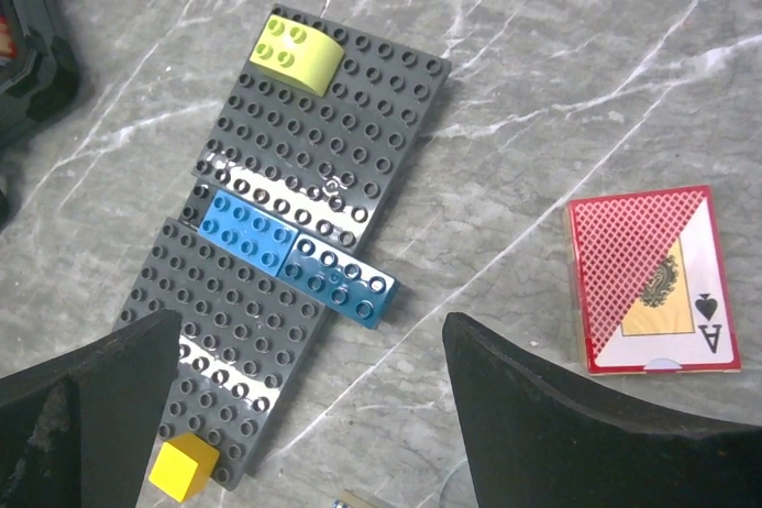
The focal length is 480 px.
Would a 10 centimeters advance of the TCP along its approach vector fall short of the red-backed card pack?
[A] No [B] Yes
A

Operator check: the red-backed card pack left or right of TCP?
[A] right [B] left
A

